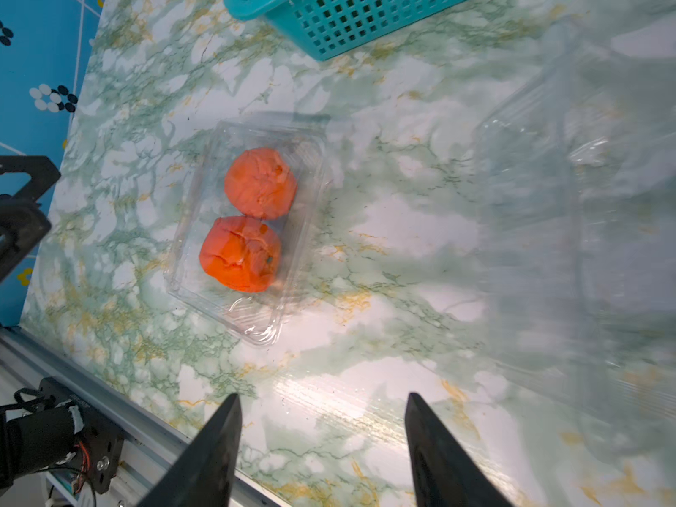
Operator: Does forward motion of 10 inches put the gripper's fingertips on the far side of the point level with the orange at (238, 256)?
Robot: Yes
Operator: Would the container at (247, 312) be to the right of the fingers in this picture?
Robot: No
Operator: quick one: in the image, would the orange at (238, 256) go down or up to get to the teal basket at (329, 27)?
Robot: Up
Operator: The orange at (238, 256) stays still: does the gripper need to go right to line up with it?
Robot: No
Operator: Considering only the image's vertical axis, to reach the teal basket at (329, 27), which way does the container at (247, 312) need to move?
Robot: Up
